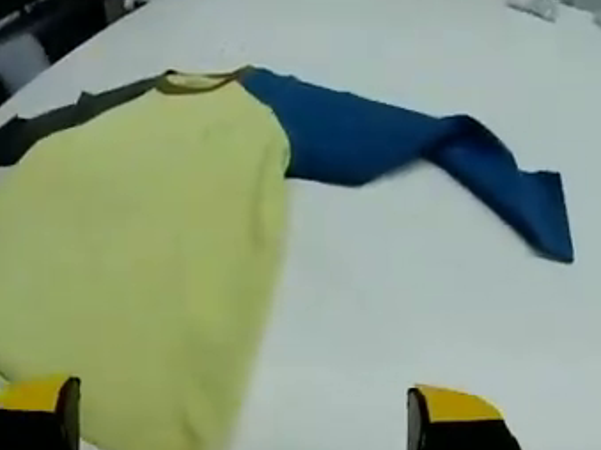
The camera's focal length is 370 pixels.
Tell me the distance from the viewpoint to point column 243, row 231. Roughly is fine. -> 26 centimetres, roughly.
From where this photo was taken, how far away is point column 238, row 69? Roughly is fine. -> Point column 238, row 69 sits about 44 centimetres away.
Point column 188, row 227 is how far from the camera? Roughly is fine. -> About 27 centimetres.
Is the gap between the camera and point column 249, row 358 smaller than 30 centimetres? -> Yes
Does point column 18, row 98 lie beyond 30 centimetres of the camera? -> Yes
